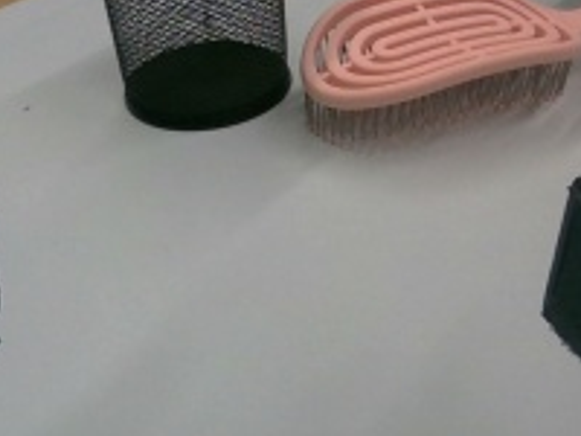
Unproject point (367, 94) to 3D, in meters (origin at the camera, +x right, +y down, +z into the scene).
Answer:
(0.029, -0.047, 0.248)

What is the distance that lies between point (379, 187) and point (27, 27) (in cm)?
28.5

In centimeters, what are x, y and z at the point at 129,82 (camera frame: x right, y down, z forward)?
(-7.5, -6.3, 28.9)

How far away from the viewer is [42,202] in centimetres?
24.9

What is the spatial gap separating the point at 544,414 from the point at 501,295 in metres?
0.042

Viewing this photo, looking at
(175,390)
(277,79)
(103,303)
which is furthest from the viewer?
(277,79)

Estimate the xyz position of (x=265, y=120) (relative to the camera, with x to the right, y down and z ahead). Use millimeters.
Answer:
(-12, -44, 290)

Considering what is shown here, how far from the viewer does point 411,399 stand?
0.562 ft

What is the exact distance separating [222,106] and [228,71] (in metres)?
0.016

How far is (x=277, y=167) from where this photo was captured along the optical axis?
0.853 ft

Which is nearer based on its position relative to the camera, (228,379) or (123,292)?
(228,379)

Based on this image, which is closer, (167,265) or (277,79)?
(167,265)

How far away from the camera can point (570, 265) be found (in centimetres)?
9.1

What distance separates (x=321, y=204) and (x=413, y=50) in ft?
0.252

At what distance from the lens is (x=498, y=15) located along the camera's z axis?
27.8 cm

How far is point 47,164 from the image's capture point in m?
0.271

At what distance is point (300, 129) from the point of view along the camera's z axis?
0.924 ft

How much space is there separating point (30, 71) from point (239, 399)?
26.0cm

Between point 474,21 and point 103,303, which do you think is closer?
point 103,303

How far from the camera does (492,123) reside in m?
0.277

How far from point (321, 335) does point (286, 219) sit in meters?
0.056

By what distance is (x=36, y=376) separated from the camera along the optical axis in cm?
18.0

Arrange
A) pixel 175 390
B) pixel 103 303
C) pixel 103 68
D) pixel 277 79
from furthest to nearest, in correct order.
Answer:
pixel 103 68, pixel 277 79, pixel 103 303, pixel 175 390
